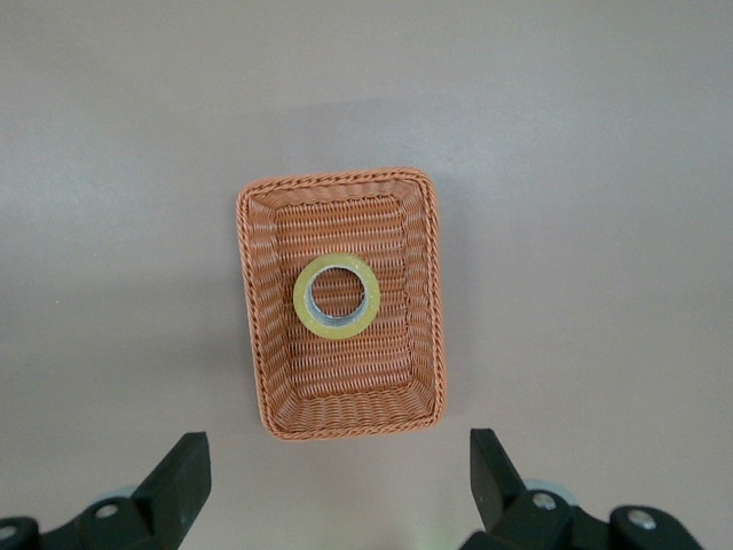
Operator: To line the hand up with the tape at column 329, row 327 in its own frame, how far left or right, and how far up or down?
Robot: Shift 3.7 cm left and 5.3 cm down.
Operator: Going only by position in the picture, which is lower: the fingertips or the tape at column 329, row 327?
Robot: The fingertips are lower in the picture.
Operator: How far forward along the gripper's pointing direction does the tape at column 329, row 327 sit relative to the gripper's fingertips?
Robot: Around 40.8 cm to go.
